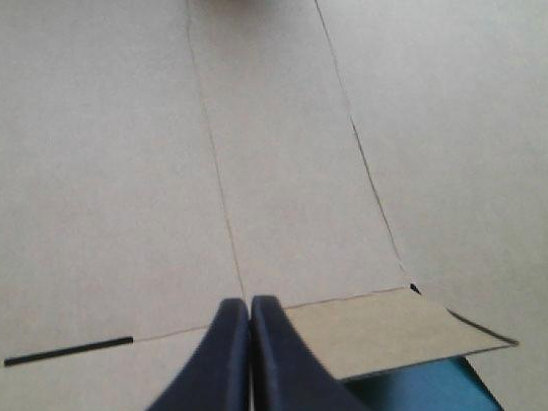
- from the fingertips, is the spot at 127,166 under 500 mm away
- Yes.
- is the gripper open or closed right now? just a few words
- closed, or very nearly
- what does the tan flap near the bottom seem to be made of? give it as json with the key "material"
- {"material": "cardboard"}
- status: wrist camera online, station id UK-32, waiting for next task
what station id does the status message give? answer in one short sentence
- the station id is UK-32.
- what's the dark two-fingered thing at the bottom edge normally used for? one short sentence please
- it's used for gripping and picking things up.
